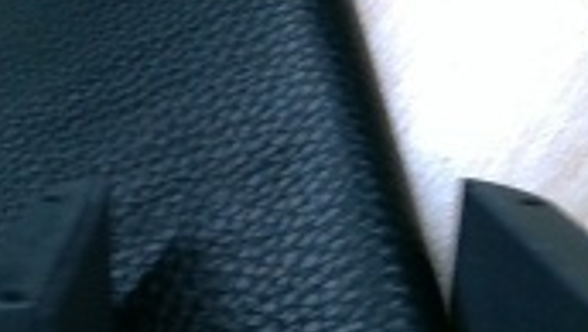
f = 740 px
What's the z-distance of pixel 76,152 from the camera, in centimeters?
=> 11.5
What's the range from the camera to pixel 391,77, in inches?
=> 5.3
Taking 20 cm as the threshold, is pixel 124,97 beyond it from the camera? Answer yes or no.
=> No
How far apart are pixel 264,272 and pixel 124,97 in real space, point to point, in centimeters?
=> 4.2
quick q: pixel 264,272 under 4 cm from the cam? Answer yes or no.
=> No
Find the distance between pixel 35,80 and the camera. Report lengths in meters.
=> 0.130
